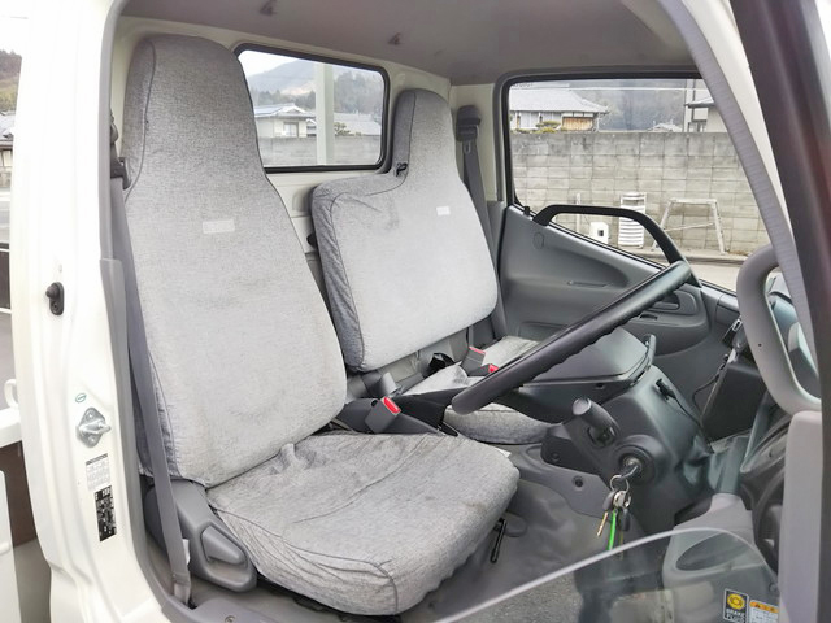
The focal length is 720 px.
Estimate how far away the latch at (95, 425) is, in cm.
116.8
